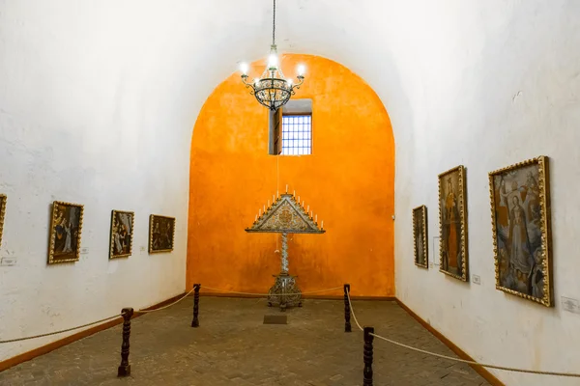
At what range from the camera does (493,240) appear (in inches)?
211

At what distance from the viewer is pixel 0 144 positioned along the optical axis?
5730 mm

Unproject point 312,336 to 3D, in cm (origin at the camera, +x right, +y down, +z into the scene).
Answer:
(42, 267, 799)

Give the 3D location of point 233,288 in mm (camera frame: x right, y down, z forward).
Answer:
(-1701, 2864, 12906)

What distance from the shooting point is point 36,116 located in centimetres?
639

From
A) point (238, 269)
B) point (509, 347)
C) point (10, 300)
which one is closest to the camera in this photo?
point (509, 347)

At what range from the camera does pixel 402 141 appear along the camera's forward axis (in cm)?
1155

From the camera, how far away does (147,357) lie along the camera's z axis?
651 cm

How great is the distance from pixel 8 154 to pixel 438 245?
23.4ft

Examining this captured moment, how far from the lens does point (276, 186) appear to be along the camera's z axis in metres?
13.0

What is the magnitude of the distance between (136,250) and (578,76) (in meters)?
8.95

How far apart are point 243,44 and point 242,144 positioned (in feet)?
9.76

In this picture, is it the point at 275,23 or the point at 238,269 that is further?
the point at 238,269

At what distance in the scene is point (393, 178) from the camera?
41.7ft

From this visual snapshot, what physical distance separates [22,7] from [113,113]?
2.82 m

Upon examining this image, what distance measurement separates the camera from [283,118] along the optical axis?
13.9 m

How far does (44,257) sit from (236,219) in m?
6.73

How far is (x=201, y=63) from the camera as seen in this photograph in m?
11.5

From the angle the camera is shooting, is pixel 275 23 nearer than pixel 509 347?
No

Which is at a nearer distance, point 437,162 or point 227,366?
point 227,366

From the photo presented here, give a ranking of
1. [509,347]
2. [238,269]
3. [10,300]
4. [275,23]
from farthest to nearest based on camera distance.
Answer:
[238,269] → [275,23] → [10,300] → [509,347]

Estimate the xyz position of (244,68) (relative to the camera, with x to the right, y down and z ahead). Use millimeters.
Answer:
(-860, -2325, 8031)

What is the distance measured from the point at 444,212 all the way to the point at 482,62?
2.75 m
